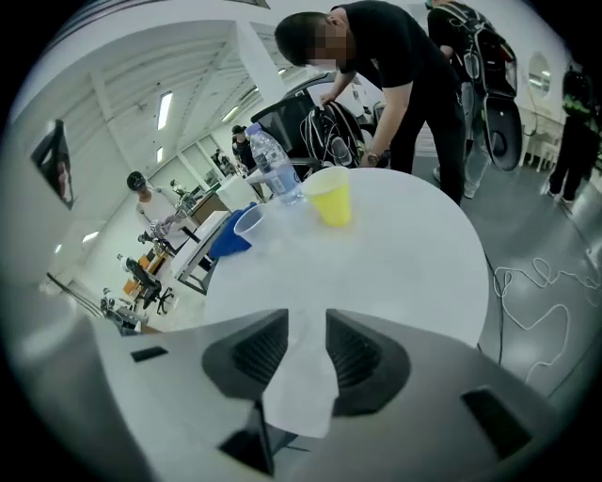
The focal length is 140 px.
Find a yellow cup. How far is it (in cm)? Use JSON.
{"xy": [332, 198], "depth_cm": 18.3}
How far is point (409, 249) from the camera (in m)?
0.15
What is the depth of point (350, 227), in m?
0.22
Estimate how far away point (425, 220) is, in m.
0.17
